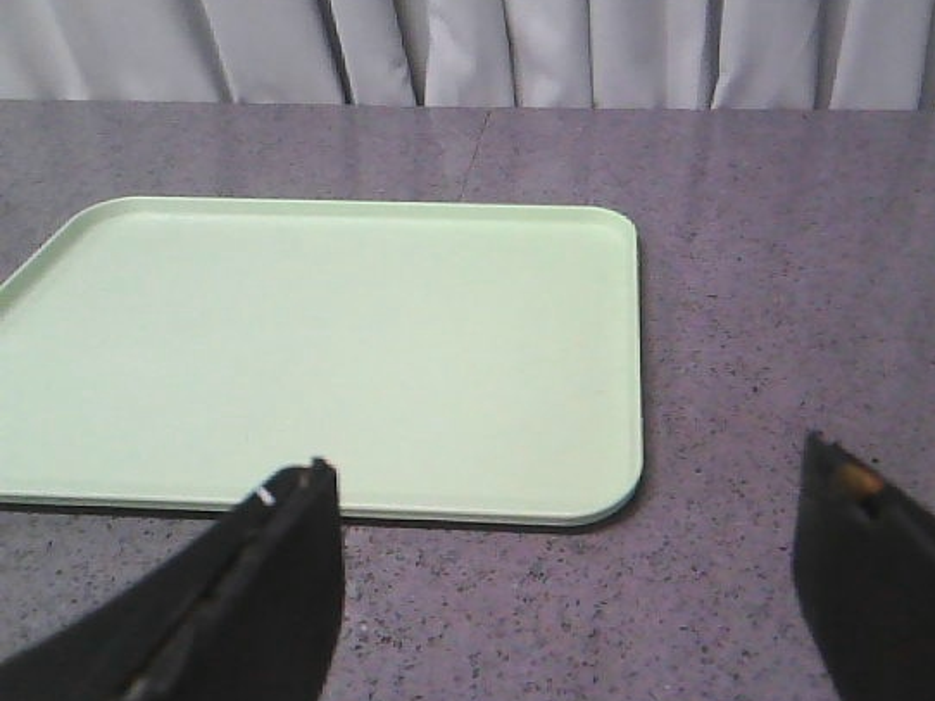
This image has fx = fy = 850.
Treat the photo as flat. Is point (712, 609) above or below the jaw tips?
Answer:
Point (712, 609) appears below the jaw tips in the photo.
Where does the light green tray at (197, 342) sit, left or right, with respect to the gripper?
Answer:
Hmm, left.
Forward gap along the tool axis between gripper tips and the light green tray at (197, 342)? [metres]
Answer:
About 0.331 m.
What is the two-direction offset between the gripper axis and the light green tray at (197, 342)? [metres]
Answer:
Move 0.198 m to the left and 0.123 m down.
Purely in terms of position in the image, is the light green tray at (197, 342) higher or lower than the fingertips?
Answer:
The light green tray at (197, 342) is higher in the image.
